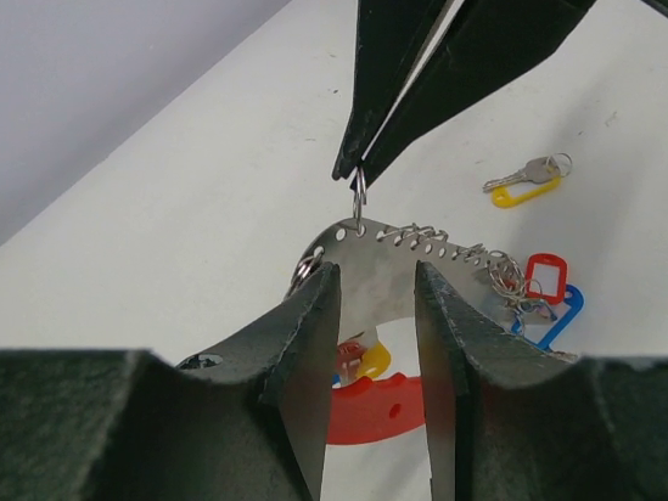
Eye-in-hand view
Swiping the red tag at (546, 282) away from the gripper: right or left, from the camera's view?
Right.
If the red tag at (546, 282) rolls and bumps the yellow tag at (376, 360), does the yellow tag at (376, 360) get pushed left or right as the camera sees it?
Left.
